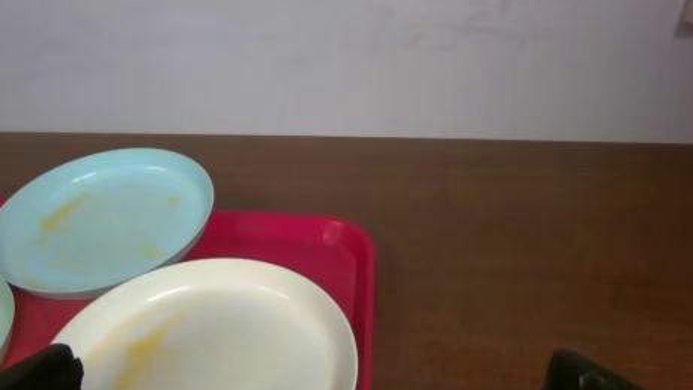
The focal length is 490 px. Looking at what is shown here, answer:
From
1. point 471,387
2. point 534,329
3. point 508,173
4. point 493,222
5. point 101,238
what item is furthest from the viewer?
point 508,173

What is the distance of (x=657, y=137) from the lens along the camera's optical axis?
0.626 metres

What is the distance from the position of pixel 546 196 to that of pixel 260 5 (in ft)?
1.230

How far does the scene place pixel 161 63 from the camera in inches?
23.18

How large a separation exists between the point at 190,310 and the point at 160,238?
92 mm

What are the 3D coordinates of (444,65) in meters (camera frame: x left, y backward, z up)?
(-0.115, -0.589, 0.154)

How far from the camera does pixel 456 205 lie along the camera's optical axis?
1.593ft

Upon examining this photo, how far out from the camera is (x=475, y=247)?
0.425 meters

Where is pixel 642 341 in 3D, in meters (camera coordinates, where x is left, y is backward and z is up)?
(-0.195, -0.337, -0.096)

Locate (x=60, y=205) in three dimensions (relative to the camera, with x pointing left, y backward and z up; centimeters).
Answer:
(26.6, -43.3, -1.0)

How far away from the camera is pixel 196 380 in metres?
0.292

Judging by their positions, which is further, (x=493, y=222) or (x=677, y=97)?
(x=677, y=97)

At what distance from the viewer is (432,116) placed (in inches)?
24.33

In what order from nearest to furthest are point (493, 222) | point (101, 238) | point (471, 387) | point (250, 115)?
point (471, 387)
point (101, 238)
point (493, 222)
point (250, 115)

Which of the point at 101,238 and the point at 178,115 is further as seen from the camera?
the point at 178,115

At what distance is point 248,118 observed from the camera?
621 mm

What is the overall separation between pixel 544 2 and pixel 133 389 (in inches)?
21.68

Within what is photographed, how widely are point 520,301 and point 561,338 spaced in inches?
1.52

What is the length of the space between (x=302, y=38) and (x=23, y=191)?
13.38 inches

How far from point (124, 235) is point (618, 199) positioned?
0.469 meters

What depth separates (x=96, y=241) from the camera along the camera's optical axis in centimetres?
39.9

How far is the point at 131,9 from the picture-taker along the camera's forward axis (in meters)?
0.559

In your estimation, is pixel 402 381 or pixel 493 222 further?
pixel 493 222
